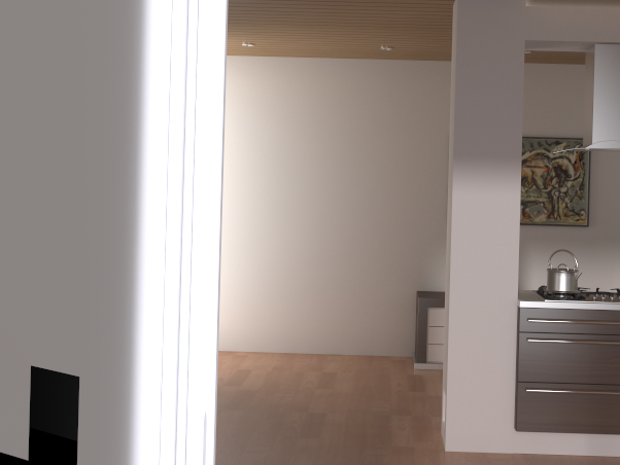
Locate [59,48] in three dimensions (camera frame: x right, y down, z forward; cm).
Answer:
(-53, -39, 196)

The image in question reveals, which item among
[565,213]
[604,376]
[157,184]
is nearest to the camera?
[157,184]

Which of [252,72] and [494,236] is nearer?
[494,236]

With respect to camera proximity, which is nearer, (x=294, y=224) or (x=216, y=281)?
(x=216, y=281)

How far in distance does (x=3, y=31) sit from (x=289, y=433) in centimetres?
417

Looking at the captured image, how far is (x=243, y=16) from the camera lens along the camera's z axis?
20.8 ft

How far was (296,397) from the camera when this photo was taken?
670cm

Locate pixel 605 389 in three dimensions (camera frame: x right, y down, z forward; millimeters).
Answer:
(1703, 907, 5225)

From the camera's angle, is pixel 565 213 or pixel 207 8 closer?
pixel 207 8

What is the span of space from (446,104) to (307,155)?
53.1 inches

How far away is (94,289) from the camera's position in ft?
6.50

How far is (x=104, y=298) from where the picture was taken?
6.49ft

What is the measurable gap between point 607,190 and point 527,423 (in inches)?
138

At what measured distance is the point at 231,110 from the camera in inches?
329

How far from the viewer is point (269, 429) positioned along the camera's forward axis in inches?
230

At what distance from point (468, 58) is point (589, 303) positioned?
1596 millimetres

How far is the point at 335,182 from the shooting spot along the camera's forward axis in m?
8.31

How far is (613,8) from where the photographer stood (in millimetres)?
5184

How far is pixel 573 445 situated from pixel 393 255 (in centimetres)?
324

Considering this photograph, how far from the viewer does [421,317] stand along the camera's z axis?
25.5 ft

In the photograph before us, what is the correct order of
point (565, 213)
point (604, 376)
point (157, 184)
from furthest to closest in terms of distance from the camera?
point (565, 213) → point (604, 376) → point (157, 184)

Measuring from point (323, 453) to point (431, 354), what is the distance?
2.63 metres

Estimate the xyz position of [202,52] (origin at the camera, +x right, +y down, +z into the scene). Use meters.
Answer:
(-0.23, -0.39, 1.97)
